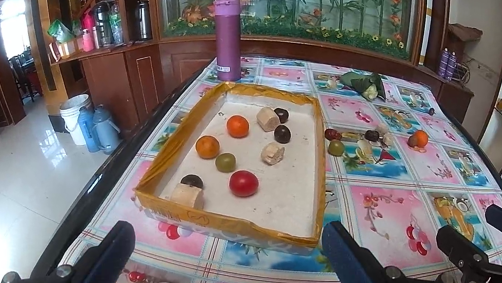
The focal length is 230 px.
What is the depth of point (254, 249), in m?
0.21
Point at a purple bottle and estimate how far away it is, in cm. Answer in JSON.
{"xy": [227, 38], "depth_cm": 49.7}
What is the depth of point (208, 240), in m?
0.21
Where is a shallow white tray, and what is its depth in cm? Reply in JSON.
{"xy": [290, 198], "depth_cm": 25.5}
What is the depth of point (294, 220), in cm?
23.0
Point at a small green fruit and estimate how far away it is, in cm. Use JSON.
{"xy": [225, 162], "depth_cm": 28.4}
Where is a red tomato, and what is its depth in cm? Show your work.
Pixel: (243, 183)
Edges: (228, 183), (258, 183)
Apparent span = 258 - 228 = 30 px
Real span ≈ 3.4 cm
Depth = focal length * real span / apparent span = 230 * 3.4 / 30 = 26.1 cm
